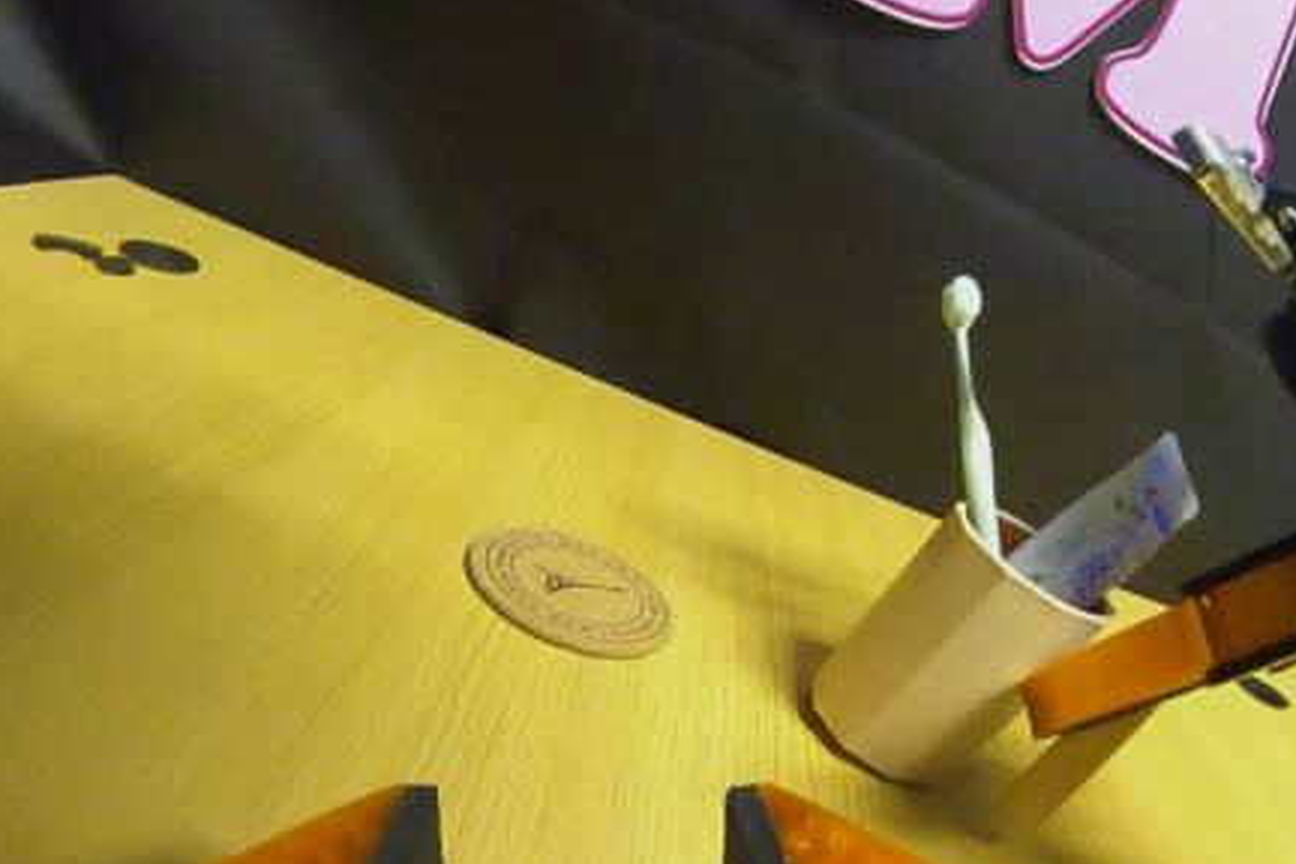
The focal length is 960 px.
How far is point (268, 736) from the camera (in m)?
0.25
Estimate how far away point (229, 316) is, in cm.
52.6
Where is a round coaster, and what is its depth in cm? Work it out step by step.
Location: (571, 595)
Endpoints: (468, 548), (668, 637)
Size in pixels = √((668 - 468)² + (637 - 548)²) = 219 px
Real size ≈ 9.7 cm
Depth = focal length · real size / size in pixels = 960 · 9.7 / 219 = 42.5 cm
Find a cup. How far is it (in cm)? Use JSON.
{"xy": [958, 631], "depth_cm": 32.5}
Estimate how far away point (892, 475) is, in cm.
68.8
